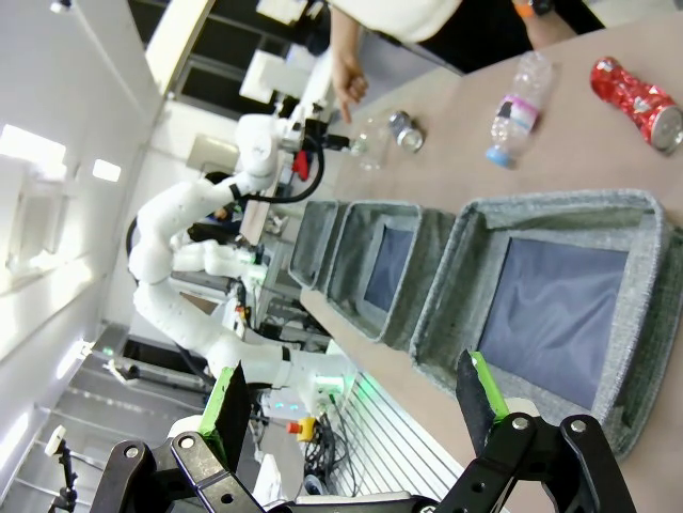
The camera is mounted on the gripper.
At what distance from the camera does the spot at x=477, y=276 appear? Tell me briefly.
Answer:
0.489 m or so.
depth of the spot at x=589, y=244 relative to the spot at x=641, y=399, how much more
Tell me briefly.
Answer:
Approximately 0.097 m.
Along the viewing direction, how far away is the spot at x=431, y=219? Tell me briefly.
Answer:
Close to 0.549 m.
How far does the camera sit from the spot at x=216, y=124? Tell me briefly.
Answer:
5.743 m from the camera.
